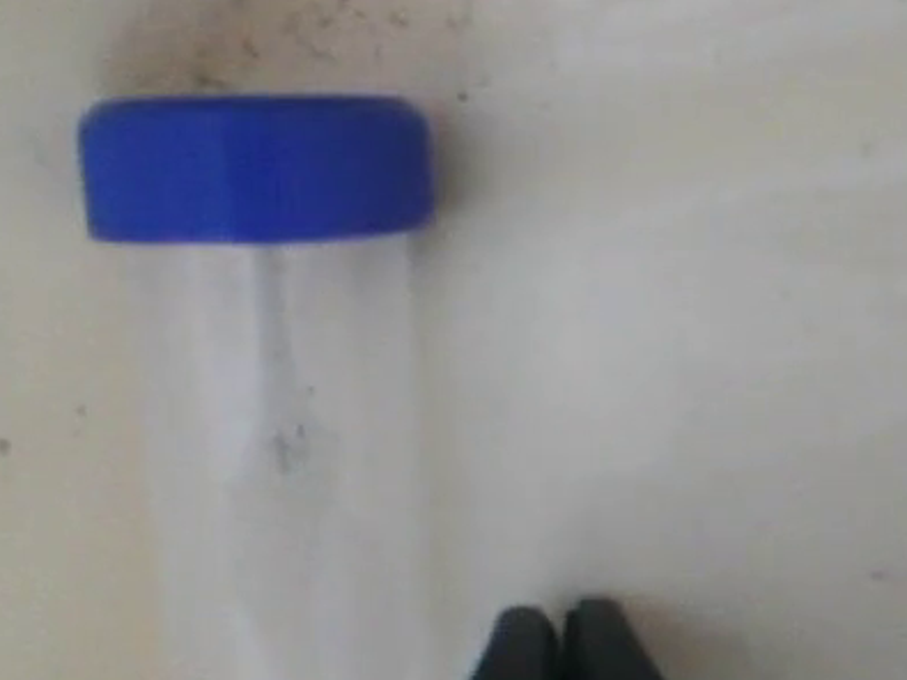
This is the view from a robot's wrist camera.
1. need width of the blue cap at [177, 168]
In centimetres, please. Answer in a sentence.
For the blue cap at [177, 168], the width is 1.2 cm.
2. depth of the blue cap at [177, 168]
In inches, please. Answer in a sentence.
The camera sees the blue cap at [177, 168] at a depth of 3.8 in.
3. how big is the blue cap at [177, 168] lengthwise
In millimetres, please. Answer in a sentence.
The longest side of the blue cap at [177, 168] is approximately 31 mm.
